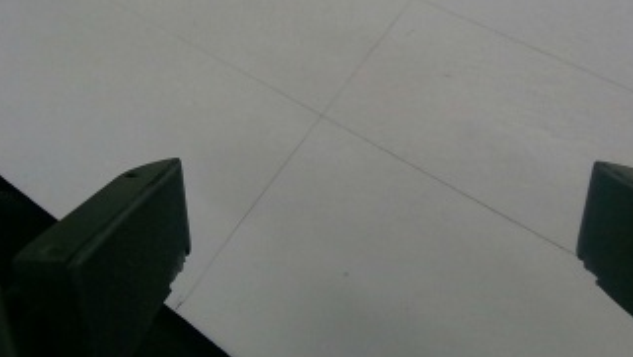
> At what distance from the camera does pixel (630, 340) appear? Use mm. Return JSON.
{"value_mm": 158}
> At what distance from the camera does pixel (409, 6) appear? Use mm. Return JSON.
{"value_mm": 231}
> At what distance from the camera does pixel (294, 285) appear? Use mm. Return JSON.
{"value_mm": 181}
